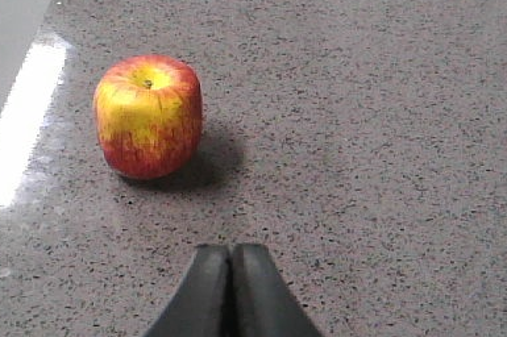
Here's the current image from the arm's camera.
> How wide must the gripper open to fit around the apple seen at column 146, row 100, in centimeters?
About 6.4 centimetres
> i need the depth for the apple seen at column 146, row 100
Answer in centimeters.
About 37.7 centimetres
